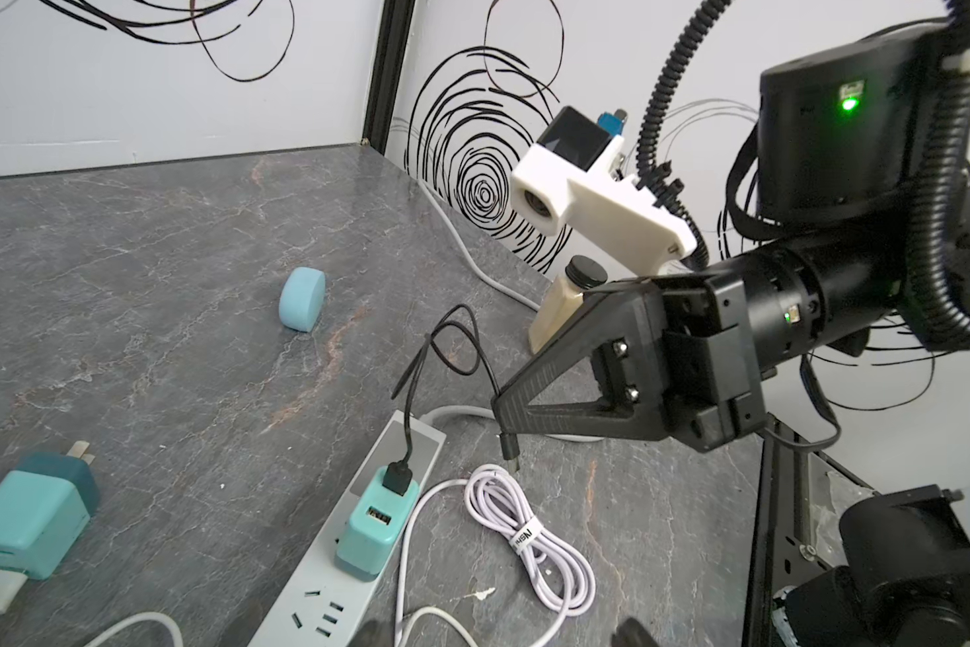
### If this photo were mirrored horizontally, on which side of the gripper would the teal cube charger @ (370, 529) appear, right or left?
right

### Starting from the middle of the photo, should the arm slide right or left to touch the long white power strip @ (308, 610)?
left

